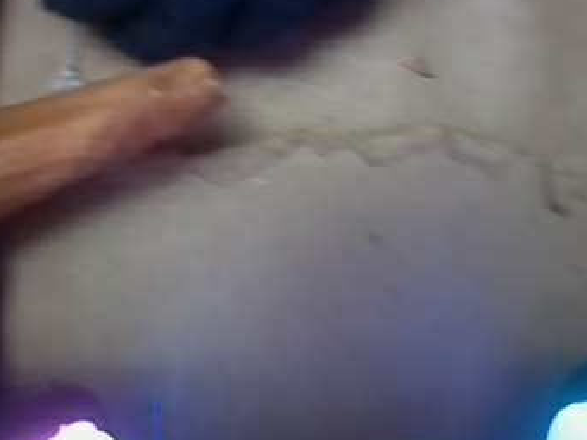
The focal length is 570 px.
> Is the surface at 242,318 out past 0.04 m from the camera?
yes
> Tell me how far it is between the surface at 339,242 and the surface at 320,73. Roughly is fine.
0.02 m
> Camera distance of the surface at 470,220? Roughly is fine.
0.08 m
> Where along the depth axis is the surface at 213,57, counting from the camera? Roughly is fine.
0.07 m
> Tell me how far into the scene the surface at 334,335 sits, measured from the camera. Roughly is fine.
0.08 m
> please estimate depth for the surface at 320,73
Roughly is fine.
0.08 m
